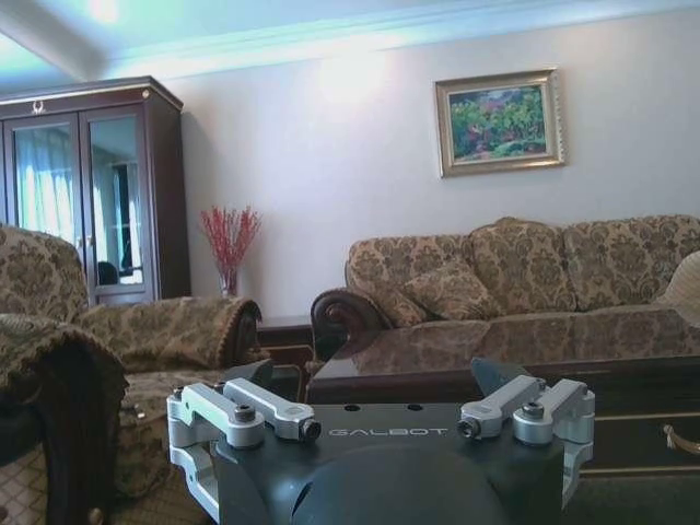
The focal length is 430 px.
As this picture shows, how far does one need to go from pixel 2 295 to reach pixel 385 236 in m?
2.098

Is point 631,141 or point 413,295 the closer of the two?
point 413,295

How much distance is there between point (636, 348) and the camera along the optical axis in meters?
0.827

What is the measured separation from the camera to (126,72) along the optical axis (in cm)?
315.1

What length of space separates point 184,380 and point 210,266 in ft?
6.402

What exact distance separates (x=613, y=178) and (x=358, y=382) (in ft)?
8.866

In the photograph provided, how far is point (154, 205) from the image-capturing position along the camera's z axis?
2652 millimetres

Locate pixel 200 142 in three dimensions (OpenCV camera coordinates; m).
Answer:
(-1.074, -0.900, 3.062)

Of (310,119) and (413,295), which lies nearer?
(413,295)

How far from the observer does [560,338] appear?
1.019 m

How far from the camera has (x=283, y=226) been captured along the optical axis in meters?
2.971

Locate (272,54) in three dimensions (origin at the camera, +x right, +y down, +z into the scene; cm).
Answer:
(-55.5, -152.3, 303.4)

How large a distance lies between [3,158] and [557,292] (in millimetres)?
3538

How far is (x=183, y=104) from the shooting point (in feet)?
10.128

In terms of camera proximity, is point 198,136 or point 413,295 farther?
point 198,136

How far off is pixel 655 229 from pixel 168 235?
9.605 feet

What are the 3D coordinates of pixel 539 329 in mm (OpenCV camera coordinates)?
(530, 172, 1205)

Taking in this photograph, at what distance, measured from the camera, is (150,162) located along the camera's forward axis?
2.653m

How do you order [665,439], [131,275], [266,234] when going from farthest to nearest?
[266,234], [131,275], [665,439]

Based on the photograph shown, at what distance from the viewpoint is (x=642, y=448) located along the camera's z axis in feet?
2.449

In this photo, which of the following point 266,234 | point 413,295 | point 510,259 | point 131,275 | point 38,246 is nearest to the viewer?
point 38,246

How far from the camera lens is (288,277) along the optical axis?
295.0cm

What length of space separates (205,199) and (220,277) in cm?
56.2
